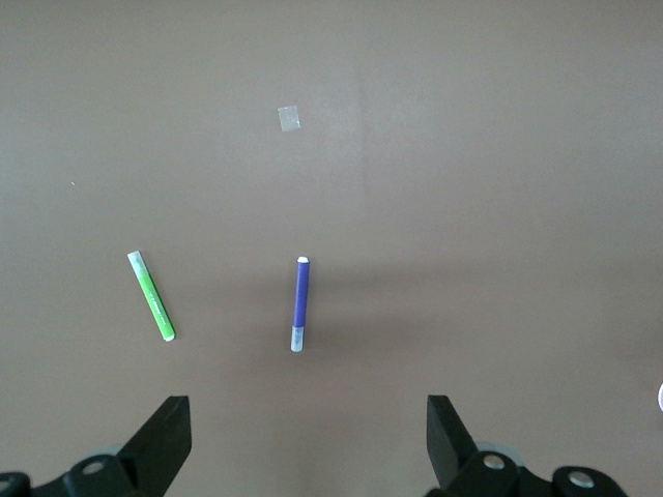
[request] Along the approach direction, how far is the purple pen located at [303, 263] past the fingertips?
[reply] The purple pen located at [303, 263] is 38.0 cm ahead.
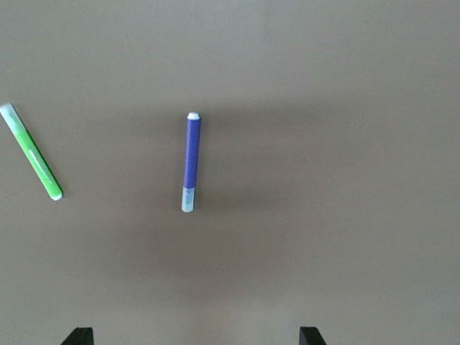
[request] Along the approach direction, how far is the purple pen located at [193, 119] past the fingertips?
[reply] The purple pen located at [193, 119] is 27.2 cm ahead.
